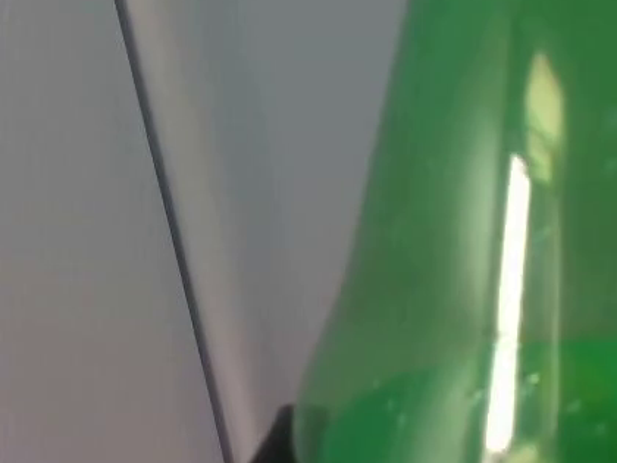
Q1. From this vantage point, how far off is pixel (x=184, y=93)? No need to be exact.
A1. Approximately 26 cm.

Q2. Estimate depth: pixel (x=250, y=327). No need to be exact.
A2. Pixel (x=250, y=327) sits about 29 cm away.

Q3. Please report the distance between the lens and pixel (x=154, y=215). No need to be exact.
A3. About 26 cm from the camera.

Q4. Please report the distance between the lens and pixel (x=284, y=328). No need to be exact.
A4. It's roughly 29 cm from the lens.

Q5. Along the viewing direction, how far away is pixel (x=331, y=174)? No need to be exact.
A5. It's roughly 29 cm from the lens.

Q6. What's the range from the camera to pixel (x=169, y=278)? No need to be exact.
A6. 27 cm.

